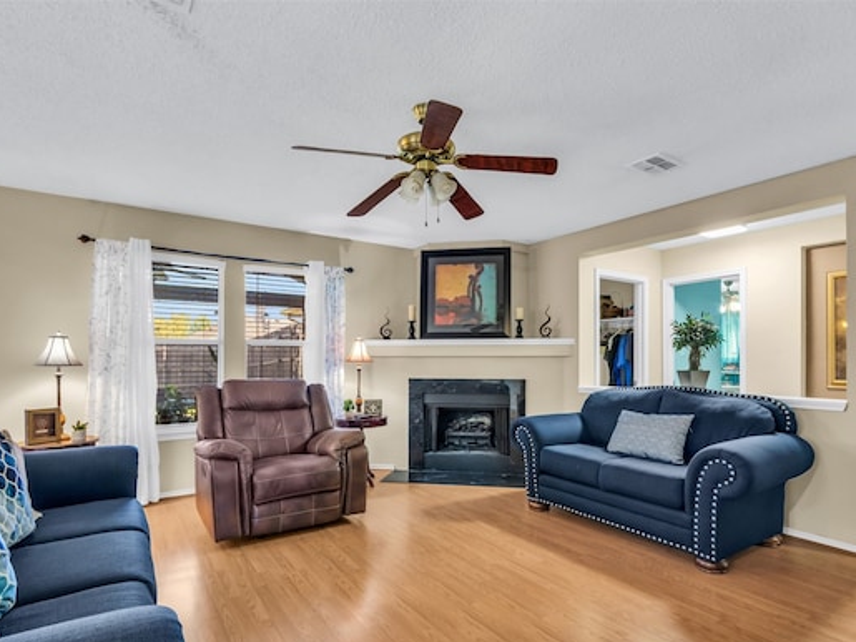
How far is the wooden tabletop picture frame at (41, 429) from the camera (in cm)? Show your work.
Edge pixels: (24, 427), (62, 427)
Physical size ≈ 26.7 cm
Size in pixels = 62 - 24 = 38 px
Focal length ≈ 510 px
Depth = focal length * physical size / size in pixels = 510 * 26.7 / 38 = 358.3 cm
